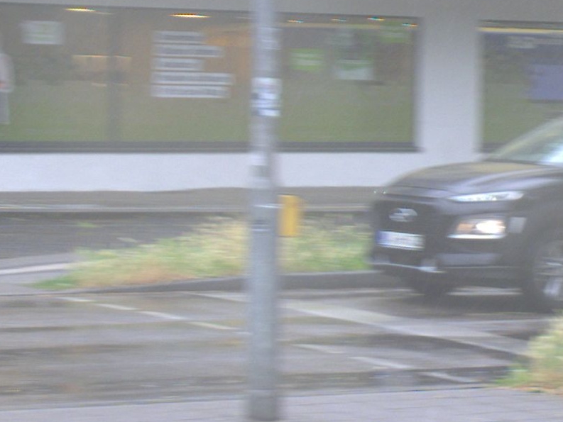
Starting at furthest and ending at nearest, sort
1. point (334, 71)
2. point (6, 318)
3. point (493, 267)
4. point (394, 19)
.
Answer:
point (394, 19), point (334, 71), point (493, 267), point (6, 318)

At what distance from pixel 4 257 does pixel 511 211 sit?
6250 millimetres

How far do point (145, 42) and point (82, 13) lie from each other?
1192 millimetres

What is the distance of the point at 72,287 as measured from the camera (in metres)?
18.7

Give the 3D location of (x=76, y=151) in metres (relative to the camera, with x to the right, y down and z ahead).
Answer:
(-2.88, -0.83, 34.32)

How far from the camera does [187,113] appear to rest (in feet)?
116

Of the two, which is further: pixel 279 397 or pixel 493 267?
pixel 493 267

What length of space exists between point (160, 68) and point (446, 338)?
2489 centimetres

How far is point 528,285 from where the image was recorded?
17575 mm

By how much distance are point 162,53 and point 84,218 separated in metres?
11.4

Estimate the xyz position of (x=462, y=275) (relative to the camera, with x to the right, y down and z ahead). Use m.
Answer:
(1.31, 0.47, 17.65)

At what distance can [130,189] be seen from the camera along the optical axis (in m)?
34.7

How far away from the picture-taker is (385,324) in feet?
53.5

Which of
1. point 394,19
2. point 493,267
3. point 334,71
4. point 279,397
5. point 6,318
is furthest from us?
point 394,19

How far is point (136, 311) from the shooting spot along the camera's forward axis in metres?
18.8

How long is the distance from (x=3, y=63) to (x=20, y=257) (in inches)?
457

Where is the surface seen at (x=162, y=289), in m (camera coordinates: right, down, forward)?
(-0.92, 0.60, 18.76)

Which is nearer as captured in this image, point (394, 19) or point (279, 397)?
point (279, 397)

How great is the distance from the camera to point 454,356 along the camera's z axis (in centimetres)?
1476

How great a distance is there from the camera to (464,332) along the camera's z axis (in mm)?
16404

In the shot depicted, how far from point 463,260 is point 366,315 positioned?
925mm

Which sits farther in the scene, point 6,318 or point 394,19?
point 394,19

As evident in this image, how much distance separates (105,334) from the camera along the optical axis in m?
15.8
